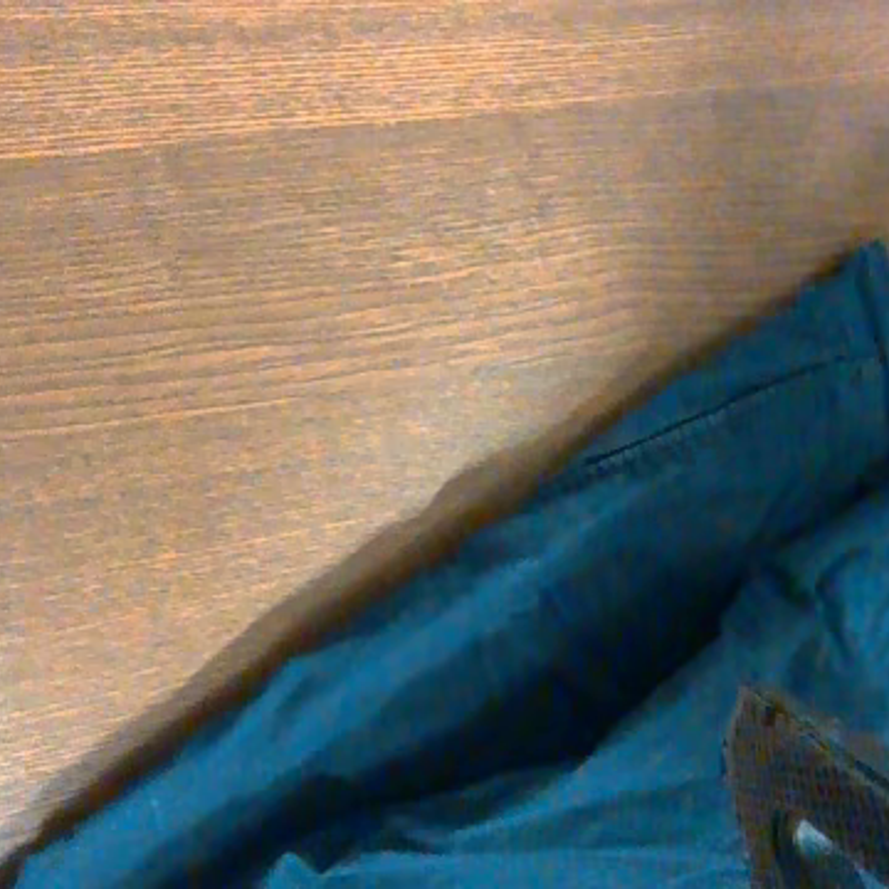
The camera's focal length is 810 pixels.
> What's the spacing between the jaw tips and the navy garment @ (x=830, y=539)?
Distance is 0.326 m.
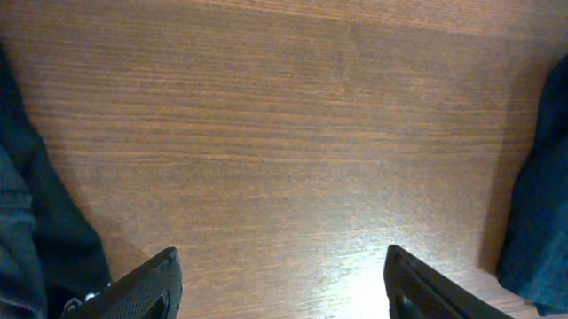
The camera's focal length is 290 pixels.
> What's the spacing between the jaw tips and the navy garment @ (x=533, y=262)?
Distance is 0.256 m.
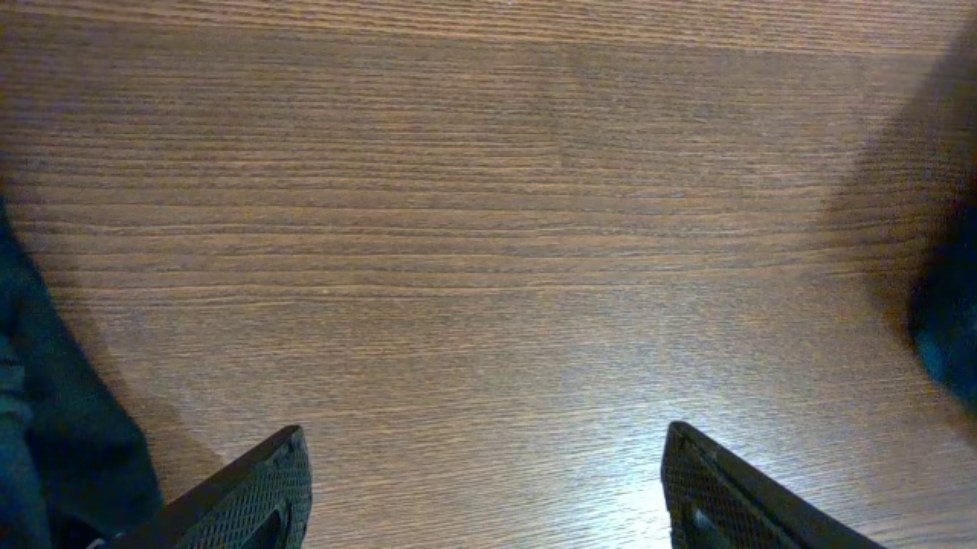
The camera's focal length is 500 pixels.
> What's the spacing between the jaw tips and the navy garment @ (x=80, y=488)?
Distance is 0.164 m.
